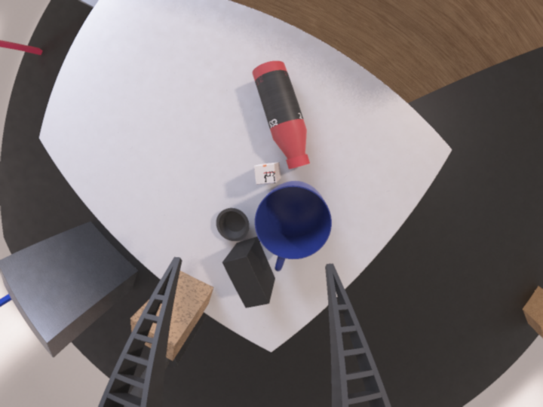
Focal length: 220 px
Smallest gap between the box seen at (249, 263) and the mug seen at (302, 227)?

Roughly 2cm.

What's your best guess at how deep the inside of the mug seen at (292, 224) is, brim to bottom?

Roughly 7cm.

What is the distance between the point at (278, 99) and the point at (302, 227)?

Roughly 18cm.

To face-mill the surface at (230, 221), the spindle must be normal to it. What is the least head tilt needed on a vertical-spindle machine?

Roughly 0°.

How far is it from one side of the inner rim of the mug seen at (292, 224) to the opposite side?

Roughly 9cm.

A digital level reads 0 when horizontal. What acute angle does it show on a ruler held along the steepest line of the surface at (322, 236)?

Roughly 89°.

